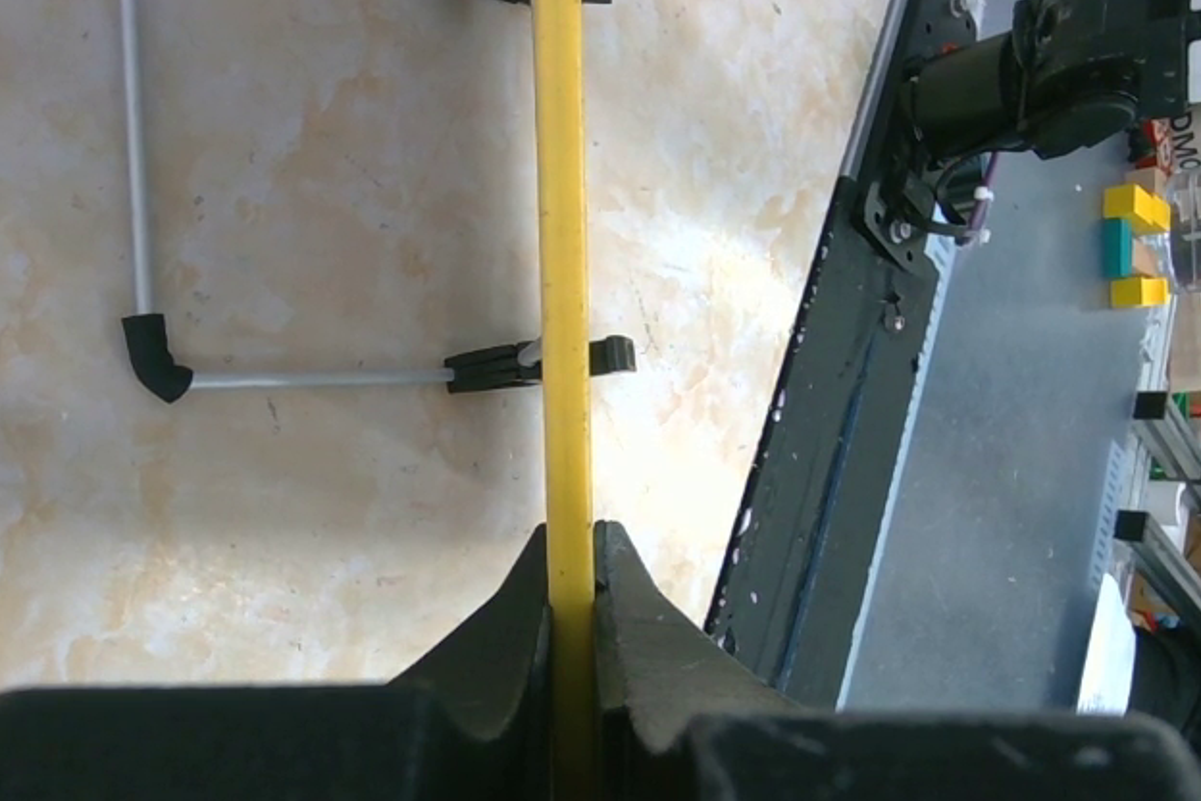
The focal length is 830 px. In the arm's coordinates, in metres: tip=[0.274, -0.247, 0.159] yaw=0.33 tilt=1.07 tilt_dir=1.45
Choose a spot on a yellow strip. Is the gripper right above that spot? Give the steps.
Yellow strip: pixel (574, 555)
Where the gripper would land: (289, 508)
Gap right in the picture ≈ -0.024 m (measured parallel to the ground, though from here the point appears right of the landing spot)
Gap up in the picture ≈ 0.002 m
Picture right, in the arm's axes = (cos(yaw), sin(yaw)) = (cos(0.33), sin(0.33)) = (0.946, 0.324)
Picture up, in the arm's axes = (-sin(yaw), cos(yaw)) = (-0.324, 0.946)
Move = gap right · picture right + gap up · picture up = -0.024 · (0.946, 0.324) + 0.002 · (-0.324, 0.946) = (-0.023, -0.006) m
New position = tip + move = (0.274, -0.247) + (-0.023, -0.006) = (0.251, -0.253) m
Length of the move = √((-0.023)² + (-0.006)²) = 0.024 m
Lined up (within 0.02 m)? 0.024 ≥ 0.02, so no
